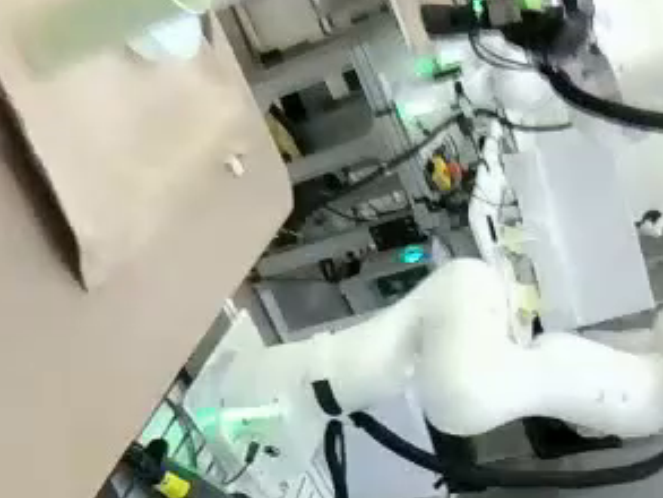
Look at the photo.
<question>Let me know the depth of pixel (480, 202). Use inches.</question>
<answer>100.6in</answer>
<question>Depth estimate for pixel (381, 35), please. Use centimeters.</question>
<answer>243.0cm</answer>
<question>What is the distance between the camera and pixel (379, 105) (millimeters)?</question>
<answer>2349mm</answer>
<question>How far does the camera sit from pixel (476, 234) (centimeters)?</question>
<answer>244.8cm</answer>
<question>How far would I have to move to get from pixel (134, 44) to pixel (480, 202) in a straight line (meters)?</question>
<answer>1.864m</answer>
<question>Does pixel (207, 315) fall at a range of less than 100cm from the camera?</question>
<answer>Yes</answer>
